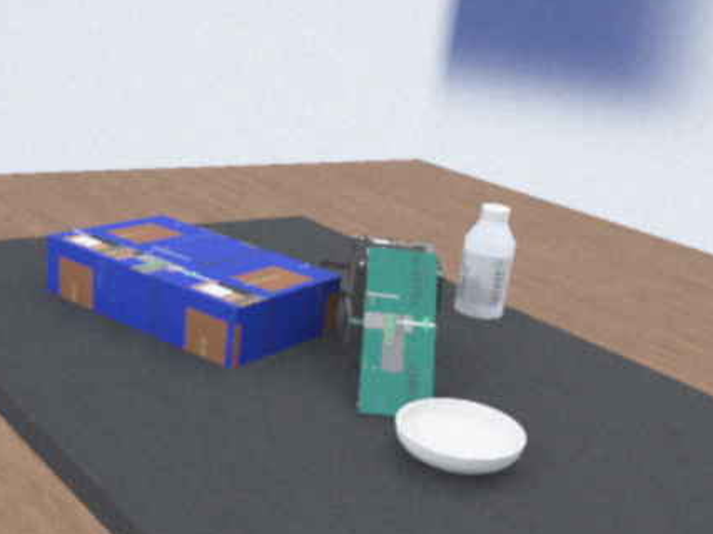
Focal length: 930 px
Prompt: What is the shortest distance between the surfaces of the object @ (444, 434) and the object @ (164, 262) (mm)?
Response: 175 millimetres

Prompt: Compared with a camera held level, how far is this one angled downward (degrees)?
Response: 17 deg

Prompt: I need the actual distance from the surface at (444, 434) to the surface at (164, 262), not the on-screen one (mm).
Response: 334 millimetres

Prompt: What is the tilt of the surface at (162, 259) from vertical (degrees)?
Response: 90 deg

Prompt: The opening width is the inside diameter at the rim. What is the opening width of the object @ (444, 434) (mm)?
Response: 95 millimetres

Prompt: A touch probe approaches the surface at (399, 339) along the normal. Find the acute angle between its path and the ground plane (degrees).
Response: 44 deg

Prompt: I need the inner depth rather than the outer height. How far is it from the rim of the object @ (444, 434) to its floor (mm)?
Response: 21 millimetres

